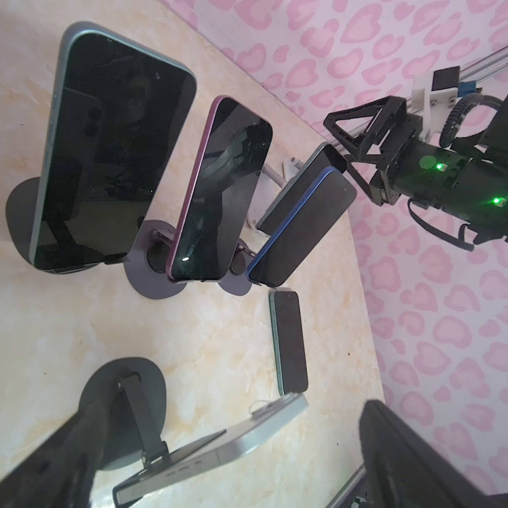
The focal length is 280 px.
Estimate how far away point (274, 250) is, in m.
0.319
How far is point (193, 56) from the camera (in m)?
0.440
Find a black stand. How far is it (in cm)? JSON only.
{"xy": [128, 385], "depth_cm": 24.5}
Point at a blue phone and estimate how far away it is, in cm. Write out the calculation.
Location: (328, 198)
Edge pixels: (261, 283), (344, 177)
Span in the image = √((344 − 261)² + (283 − 177)²) = 135 px
Real span ≈ 14.6 cm
Distance from the camera = focal length × real span / span in the image = 280 × 14.6 / 135 = 30.3 cm
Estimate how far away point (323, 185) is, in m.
0.288
